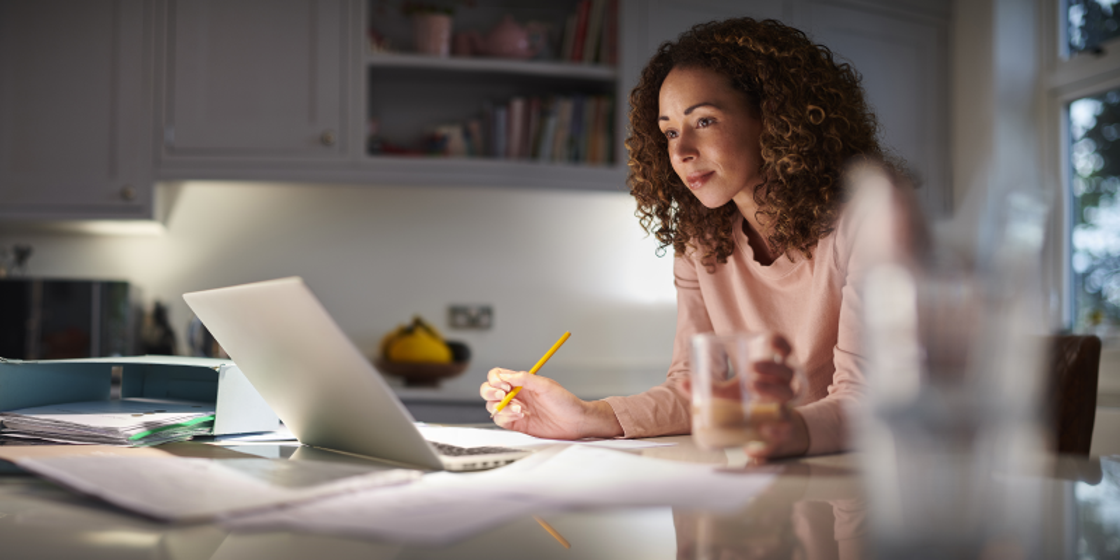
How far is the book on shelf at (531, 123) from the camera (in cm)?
256.4
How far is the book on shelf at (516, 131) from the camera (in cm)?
255.5
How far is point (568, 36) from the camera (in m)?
2.598
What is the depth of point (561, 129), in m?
2.551
